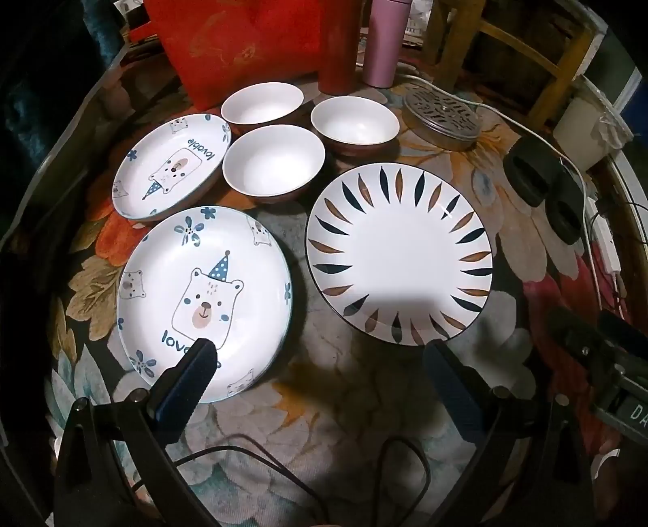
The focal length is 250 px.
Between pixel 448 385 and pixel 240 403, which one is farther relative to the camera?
pixel 240 403

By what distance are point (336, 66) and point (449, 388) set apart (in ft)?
1.430

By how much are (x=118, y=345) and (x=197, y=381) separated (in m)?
0.233

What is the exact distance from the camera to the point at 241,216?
0.738 ft

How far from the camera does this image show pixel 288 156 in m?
0.272

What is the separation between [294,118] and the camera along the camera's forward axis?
0.284 metres

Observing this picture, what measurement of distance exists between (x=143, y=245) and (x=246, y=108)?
24.0 cm

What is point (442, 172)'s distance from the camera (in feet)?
0.994

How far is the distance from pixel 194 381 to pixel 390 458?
0.209 m

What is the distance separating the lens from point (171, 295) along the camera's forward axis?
8.84 inches

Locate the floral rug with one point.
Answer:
(332, 389)

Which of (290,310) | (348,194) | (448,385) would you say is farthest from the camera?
(348,194)

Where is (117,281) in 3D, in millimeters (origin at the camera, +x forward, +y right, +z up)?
(235, -259, -14)

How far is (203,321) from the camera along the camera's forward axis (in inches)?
8.64

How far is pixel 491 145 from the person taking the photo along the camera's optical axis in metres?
0.340

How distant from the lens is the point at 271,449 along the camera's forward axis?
0.612 feet

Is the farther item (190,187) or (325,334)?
(190,187)

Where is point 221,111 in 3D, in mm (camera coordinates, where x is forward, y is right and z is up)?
(265, -136, 213)
